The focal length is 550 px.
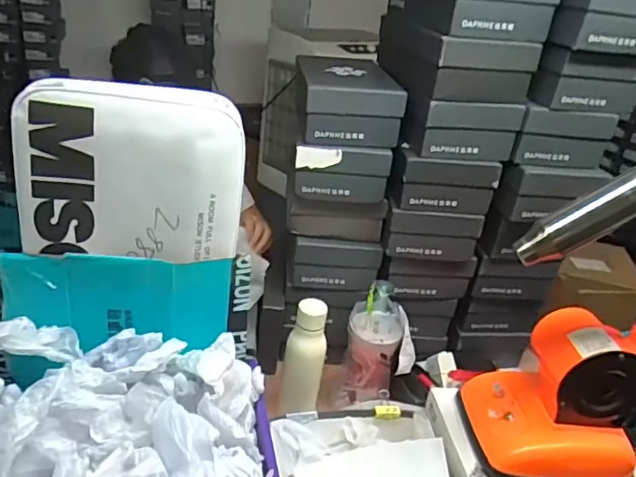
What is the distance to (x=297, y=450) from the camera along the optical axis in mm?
858

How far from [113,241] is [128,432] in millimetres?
244

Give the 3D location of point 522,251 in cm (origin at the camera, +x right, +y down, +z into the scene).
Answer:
(24.8, 1.6, 67.9)

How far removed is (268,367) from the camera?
1037 mm

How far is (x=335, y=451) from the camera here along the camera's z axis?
900 mm

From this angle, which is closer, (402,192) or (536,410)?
(536,410)

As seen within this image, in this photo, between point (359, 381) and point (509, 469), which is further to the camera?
point (359, 381)

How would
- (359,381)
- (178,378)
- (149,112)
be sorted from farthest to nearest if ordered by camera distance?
(359,381), (178,378), (149,112)

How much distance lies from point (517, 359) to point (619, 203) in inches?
25.71

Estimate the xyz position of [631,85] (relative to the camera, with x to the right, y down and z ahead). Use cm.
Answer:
(48.4, -23.6, 87.2)

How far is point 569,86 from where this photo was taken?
840 millimetres

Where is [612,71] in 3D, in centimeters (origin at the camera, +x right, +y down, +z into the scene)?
(43.8, -24.9, 83.8)

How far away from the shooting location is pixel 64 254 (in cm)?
72.1

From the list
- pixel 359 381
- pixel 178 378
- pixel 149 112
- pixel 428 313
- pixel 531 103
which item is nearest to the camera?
pixel 149 112

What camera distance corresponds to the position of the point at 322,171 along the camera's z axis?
36.07 inches

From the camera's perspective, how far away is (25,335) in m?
0.725

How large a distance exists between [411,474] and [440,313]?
0.326 meters

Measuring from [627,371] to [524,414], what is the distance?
0.148m

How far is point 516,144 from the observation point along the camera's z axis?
0.894 metres

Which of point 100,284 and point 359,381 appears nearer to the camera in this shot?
point 100,284

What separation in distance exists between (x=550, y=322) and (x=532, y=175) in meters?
0.245

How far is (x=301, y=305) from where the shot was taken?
88.2 cm

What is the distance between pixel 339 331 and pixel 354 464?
0.803 ft
